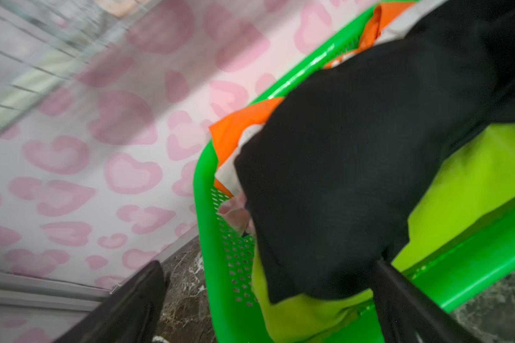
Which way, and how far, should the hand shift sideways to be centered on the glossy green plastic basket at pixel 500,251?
right 12.2 cm
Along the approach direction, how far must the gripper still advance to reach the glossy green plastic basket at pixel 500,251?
about 1.7 cm
